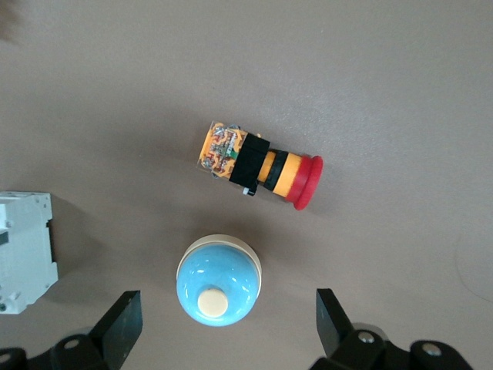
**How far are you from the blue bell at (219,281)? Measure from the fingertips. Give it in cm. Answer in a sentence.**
The distance separating the blue bell at (219,281) from the fingertips is 3.2 cm.

